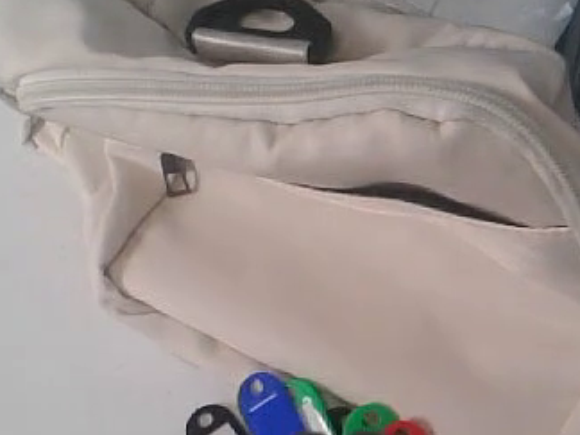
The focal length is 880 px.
- Find the distance between the spot at pixel [206, 120] and the key tags at [274, 414].
A. 0.09 metres
B. 0.41 metres
C. 0.14 metres
D. 0.24 metres
- C
- Let me know the depth of the spot at pixel [326, 303].
A. 0.60 metres
B. 0.22 metres
C. 0.99 metres
D. 0.37 metres
- D
- Is the key tags at [274, 414] in excess of 0.2 metres from the lens?
A. Yes
B. No
- A
- Please give distance of the spot at pixel [441, 95] from the spot at pixel [113, 163].
A. 0.21 metres
B. 0.43 metres
- A
- what is distance of the spot at pixel [113, 163] to the camera
A. 0.41 metres
B. 0.77 metres
- A
- I need to know if the spot at pixel [441, 95] is closer than 0.1 metres to the camera.
A. Yes
B. No
- B
